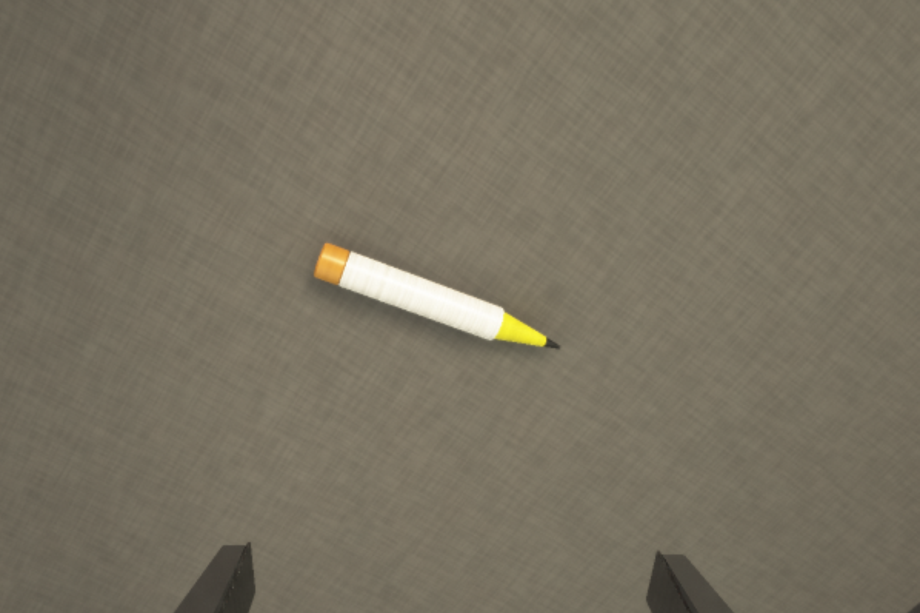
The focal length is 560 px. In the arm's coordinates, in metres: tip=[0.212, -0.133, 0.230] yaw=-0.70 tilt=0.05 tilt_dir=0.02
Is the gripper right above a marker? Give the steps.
Marker: at (423, 298)
Where the gripper would land: (425, 328)
Error right in the picture: about -0.002 m
Error up in the picture: about 0.022 m
Picture right, in the arm's axes = (cos(yaw), sin(yaw)) = (cos(-0.70), sin(-0.70)) = (0.765, -0.644)
Picture up, in the arm's axes = (-sin(yaw), cos(yaw)) = (0.644, 0.765)
Move = error right * picture right + error up * picture up = -0.002 * (0.765, -0.644) + 0.022 * (0.644, 0.765) = (0.013, 0.018) m
Goal = tip + move = (0.212, -0.133) + (0.013, 0.018) = (0.225, -0.115) m
Length of the move = sqrt(0.013^2 + 0.018^2) = 0.022 m
Lined up (within 0.02 m)? 0.022 >= 0.02, so no
